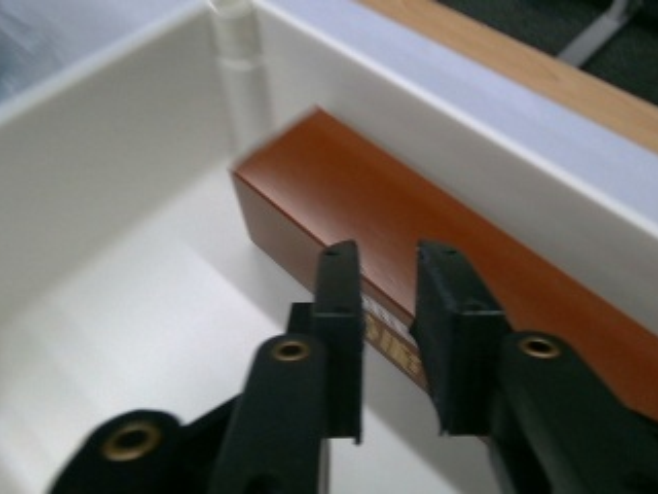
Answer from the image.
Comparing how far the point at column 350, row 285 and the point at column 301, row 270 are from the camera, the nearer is the point at column 350, row 285.
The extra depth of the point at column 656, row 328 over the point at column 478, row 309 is seven centimetres.
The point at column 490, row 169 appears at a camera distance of fifteen centimetres.
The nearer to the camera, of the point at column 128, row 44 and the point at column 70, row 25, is the point at column 128, row 44.
